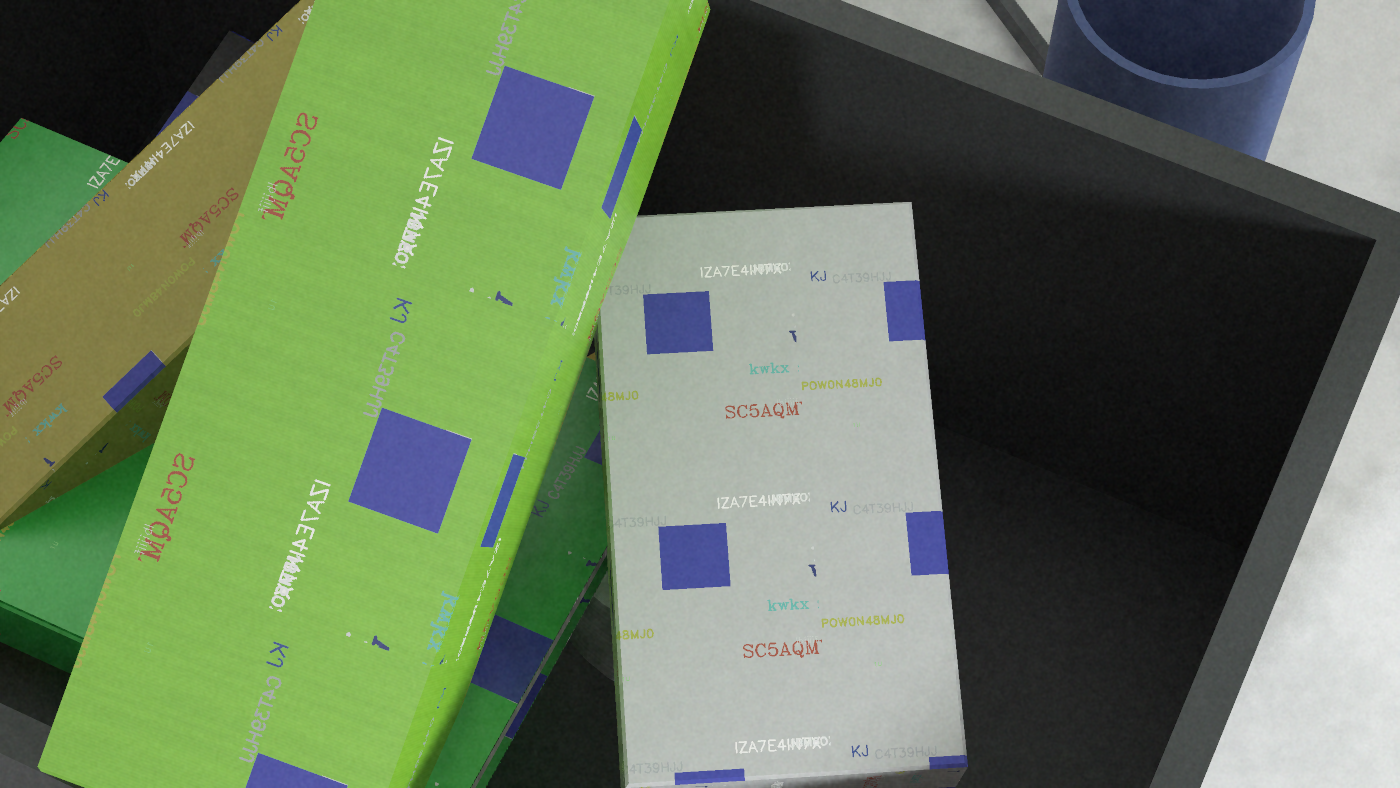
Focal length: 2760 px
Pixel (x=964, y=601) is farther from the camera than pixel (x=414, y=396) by 21.7 cm.
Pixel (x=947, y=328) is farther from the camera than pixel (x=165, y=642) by 19.8 cm.
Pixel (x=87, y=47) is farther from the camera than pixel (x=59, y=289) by 13.8 cm.
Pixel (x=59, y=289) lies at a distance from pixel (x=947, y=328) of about 24.7 cm.
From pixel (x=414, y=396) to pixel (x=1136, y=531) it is 29.7 cm.
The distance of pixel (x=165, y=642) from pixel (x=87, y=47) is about 28.5 cm.
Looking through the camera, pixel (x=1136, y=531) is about 80.2 cm away.
